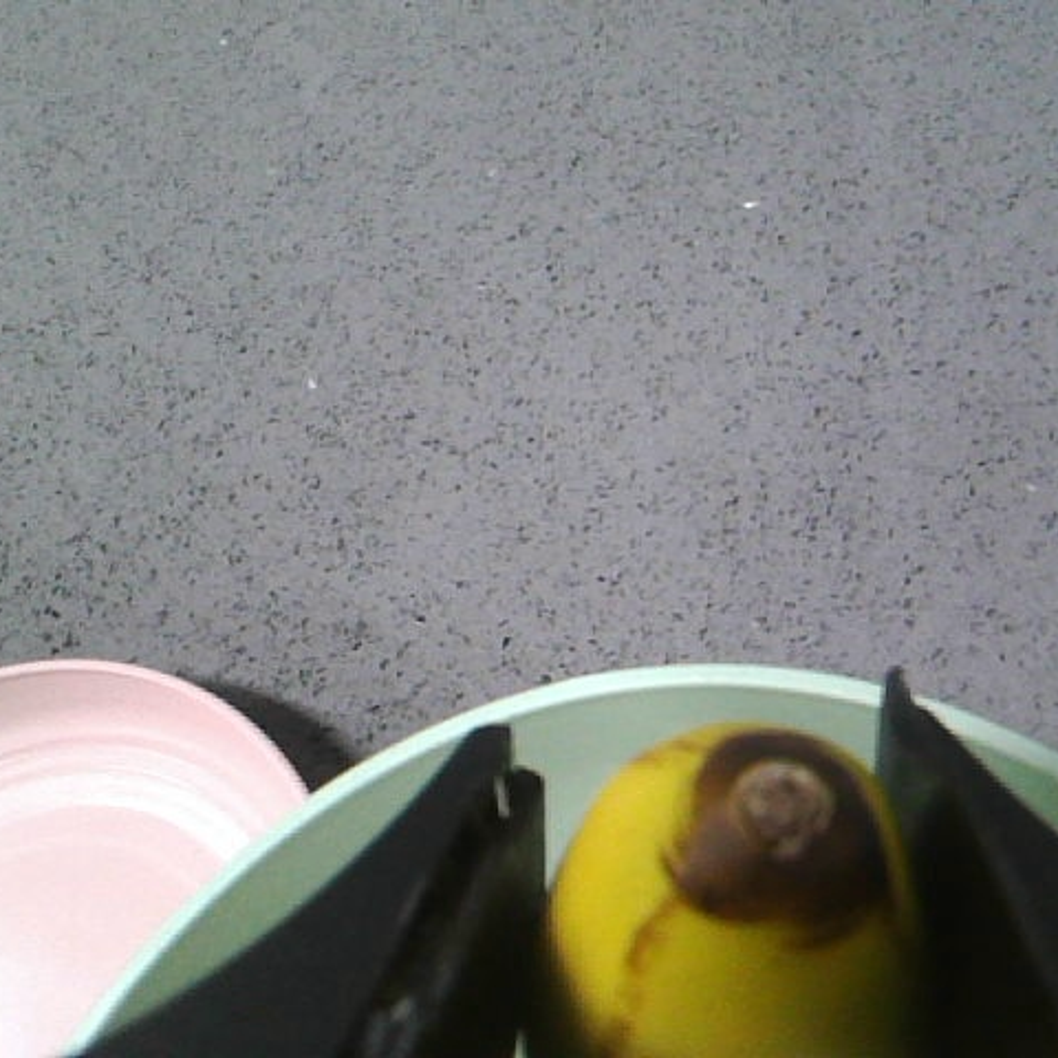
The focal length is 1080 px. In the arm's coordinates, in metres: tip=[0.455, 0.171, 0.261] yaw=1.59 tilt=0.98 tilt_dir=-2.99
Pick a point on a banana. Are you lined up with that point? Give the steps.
Banana: pixel (730, 909)
Going straight down, the gripper lands at: (844, 1027)
Offset right in the picture: about 0.008 m, ignoring height (the point only appears left of the landing spot because of the viewpoint)
Offset up in the picture: about -0.020 m, ignoring height (the point only appears above the landing spot because of the viewpoint)
Picture right, in the arm's axes = (cos(yaw), sin(yaw)) = (cos(1.59), sin(1.59)) = (-0.019, 1.000)
Picture up, in the arm's axes = (-sin(yaw), cos(yaw)) = (-1.000, -0.019)
Move = offset right * picture right + offset up * picture up = 0.008 * (-0.019, 1.000) + (-0.020) * (-1.000, -0.019) = (0.020, 0.008) m
Goal = tip + move = (0.455, 0.171) + (0.020, 0.008) = (0.475, 0.179) m
Distance to move = sqrt(0.020^2 + 0.008^2) = 0.022 m
Lined up (within 0.02 m)? 0.022 >= 0.02, so no
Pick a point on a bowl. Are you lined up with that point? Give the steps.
Bowl: pixel (580, 728)
Going straight down, the gripper lands at: (844, 1027)
Offset right in the picture: about -0.029 m
Offset up in the picture: about 0.029 m
Picture right, in the arm's axes = (cos(yaw), sin(yaw)) = (cos(1.59), sin(1.59)) = (-0.019, 1.000)
Picture up, in the arm's axes = (-sin(yaw), cos(yaw)) = (-1.000, -0.019)
Move = offset right * picture right + offset up * picture up = -0.029 * (-0.019, 1.000) + 0.029 * (-1.000, -0.019) = (-0.028, -0.030) m
Goal = tip + move = (0.455, 0.171) + (-0.028, -0.030) = (0.427, 0.141) m
Distance to move = sqrt((-0.028)^2 + (-0.030)^2) = 0.041 m
Lined up (within 0.02 m)? 0.041 >= 0.02, so no
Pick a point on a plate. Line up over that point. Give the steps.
Plate: pixel (128, 783)
Going straight down, the gripper lands at: (844, 1027)
Offset right in the picture: about -0.173 m
Offset up in the picture: about 0.060 m
Picture right, in the arm's axes = (cos(yaw), sin(yaw)) = (cos(1.59), sin(1.59)) = (-0.019, 1.000)
Picture up, in the arm's axes = (-sin(yaw), cos(yaw)) = (-1.000, -0.019)
Move = offset right * picture right + offset up * picture up = -0.173 * (-0.019, 1.000) + 0.060 * (-1.000, -0.019) = (-0.057, -0.174) m
Goal = tip + move = (0.455, 0.171) + (-0.057, -0.174) = (0.398, -0.003) m
Distance to move = sqrt((-0.057)^2 + (-0.174)^2) = 0.183 m
Lined up before moving (within 0.02 m)? 0.183 >= 0.02, so no
